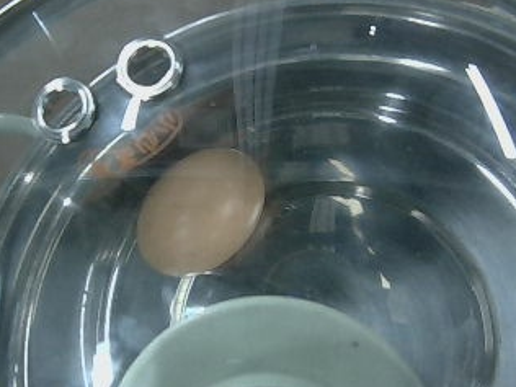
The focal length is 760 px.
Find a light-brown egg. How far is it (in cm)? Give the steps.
Position in the image: (200, 211)
Edge pixels: (149, 264), (252, 161)
Span in the image = √((252 - 149)² + (264 - 161)²) = 146 px
Actual span ≈ 5.2 cm
Distance from the camera = focal length · actual span / span in the image = 760 · 5.2 / 146 = 27.1 cm
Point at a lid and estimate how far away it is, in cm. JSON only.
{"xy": [356, 133], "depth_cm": 23.8}
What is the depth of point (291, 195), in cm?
26.5
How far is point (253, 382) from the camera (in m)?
0.142
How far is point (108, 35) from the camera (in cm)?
20.5
